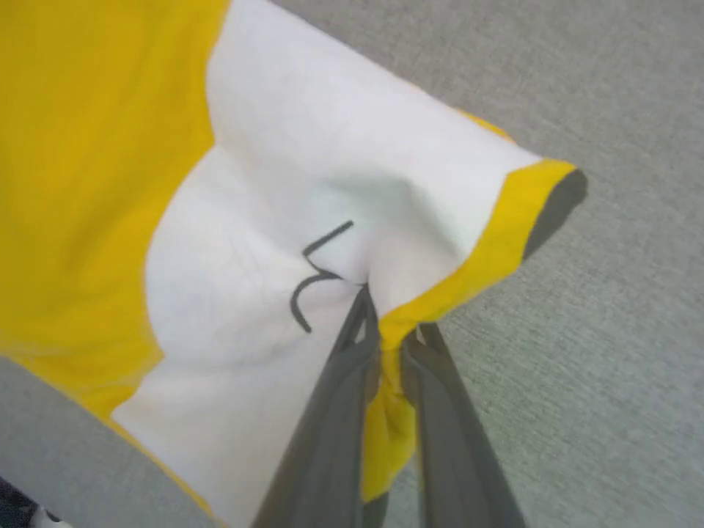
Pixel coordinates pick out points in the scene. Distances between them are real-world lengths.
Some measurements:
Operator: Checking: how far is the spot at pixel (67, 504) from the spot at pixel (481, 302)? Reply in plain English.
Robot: That's roughly 16.5 cm.
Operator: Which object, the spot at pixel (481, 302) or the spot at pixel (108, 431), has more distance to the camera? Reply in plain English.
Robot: The spot at pixel (108, 431) is more distant.
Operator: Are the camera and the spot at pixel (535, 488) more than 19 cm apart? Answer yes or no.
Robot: No.
